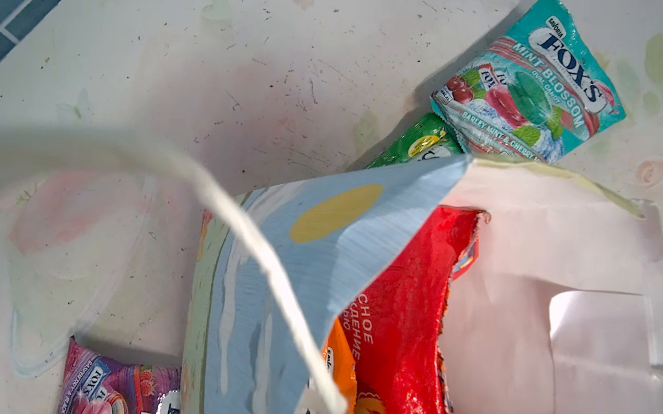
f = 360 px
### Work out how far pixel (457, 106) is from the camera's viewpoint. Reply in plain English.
The distance between the lens and pixel (457, 106) is 14.7 inches.

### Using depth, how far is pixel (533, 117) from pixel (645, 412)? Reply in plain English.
The distance from pixel (533, 117) to pixel (645, 412) is 10.0 inches.

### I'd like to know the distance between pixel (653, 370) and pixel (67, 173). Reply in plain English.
A straight line from pixel (653, 370) to pixel (67, 173) would be 19.5 inches long.

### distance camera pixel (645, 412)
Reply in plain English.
Pixel (645, 412) appears at a camera distance of 7.2 inches.

